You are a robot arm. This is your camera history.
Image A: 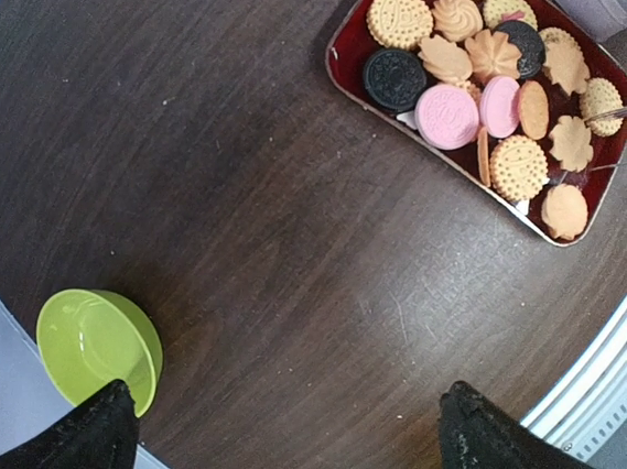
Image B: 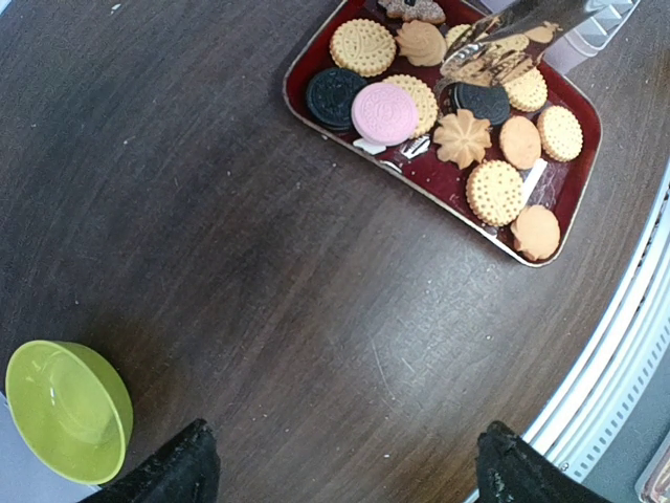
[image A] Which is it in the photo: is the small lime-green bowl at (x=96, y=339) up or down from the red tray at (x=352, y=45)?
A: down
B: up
A
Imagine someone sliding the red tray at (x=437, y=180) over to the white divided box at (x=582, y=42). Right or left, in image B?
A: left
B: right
B
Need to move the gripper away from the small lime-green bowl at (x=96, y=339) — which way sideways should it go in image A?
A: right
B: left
A
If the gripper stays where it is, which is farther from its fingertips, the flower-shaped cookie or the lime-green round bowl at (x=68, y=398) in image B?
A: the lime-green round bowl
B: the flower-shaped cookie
A
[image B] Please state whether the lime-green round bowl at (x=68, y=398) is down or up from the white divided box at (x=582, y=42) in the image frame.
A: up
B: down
B
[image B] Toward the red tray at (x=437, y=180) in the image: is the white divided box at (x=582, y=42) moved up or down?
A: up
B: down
B
